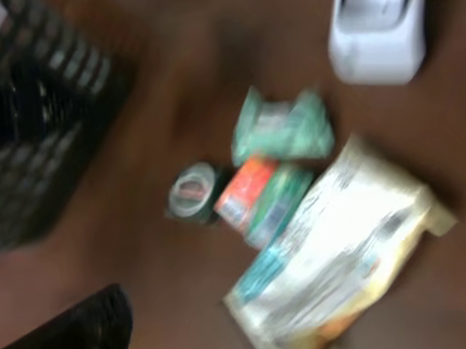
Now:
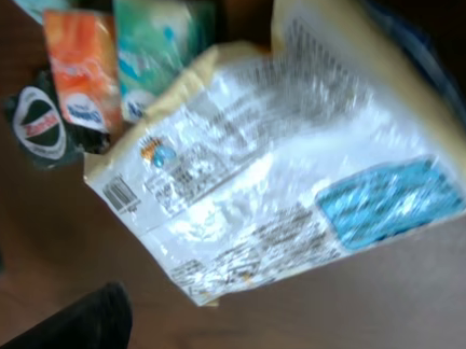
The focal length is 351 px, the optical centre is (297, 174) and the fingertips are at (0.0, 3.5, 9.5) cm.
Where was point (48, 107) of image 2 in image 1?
[201, 189]
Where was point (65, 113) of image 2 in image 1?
[218, 204]
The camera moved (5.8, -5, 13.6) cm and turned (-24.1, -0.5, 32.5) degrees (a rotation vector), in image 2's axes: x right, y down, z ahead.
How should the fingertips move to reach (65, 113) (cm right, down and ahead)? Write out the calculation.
In image 1: (218, 204)
Lens distortion: small
Without the rotation = (218, 204) rotated by (24.1, 0.5, -32.5) degrees = (206, 100)
Parallax in x = 206 − 65 = 141 px
Pixels from centre = 206 − 297 = -91 px
Depth = (focal length × move right − pixels from centre × move ahead) ÷ parallax = (351 × 5.8 − (-91) × 13.6) ÷ 141 = (2035.8 − (-1237.6)) ÷ 141 = 3273.4 ÷ 141 = 23.2 cm
Right of the camera ≈ -15.5 cm
Down from the camera ≈ -4.1 cm
Offset = (right, down, depth) − fingertips = (-15.5, -4.1, 23.2) − (0.0, 3.5, 9.5) = (-15.5, -7.6, 13.7) cm
Between the fingers? no
